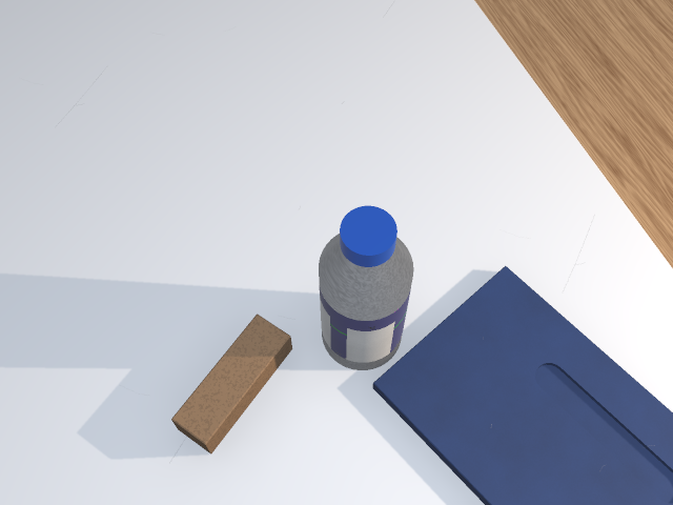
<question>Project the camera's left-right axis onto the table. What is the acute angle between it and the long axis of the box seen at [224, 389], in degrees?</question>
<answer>55</answer>
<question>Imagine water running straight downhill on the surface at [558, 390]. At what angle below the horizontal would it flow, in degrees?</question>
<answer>0</answer>
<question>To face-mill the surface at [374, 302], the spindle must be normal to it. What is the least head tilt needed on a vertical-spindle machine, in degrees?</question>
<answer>63</answer>
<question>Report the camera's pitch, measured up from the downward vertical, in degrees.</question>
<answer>28</answer>
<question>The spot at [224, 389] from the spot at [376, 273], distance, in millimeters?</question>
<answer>135</answer>
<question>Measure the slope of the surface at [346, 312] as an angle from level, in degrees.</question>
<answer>89</answer>
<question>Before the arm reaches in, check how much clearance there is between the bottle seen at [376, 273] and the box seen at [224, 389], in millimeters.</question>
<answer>21</answer>
